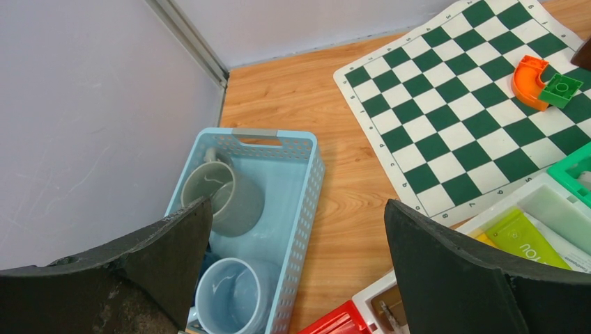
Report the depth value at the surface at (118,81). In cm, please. 44.7 cm
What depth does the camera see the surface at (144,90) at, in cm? 49.3 cm
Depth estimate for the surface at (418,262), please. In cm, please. 10.7 cm
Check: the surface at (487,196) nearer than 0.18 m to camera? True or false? False
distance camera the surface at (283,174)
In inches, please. 19.6 in
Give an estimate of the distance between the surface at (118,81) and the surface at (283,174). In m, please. 0.286 m
